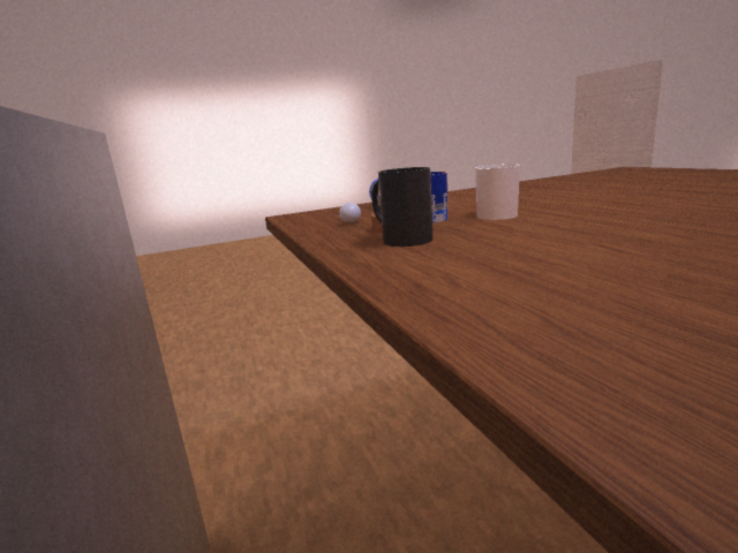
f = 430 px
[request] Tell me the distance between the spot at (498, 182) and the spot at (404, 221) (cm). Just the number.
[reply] 21.6
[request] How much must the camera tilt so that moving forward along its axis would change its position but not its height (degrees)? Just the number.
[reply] 17
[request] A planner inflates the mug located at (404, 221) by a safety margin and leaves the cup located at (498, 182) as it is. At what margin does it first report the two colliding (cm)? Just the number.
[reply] 14.1
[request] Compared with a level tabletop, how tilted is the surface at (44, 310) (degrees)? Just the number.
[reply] 90
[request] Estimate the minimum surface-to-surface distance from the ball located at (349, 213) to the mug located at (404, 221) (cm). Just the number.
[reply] 10.8
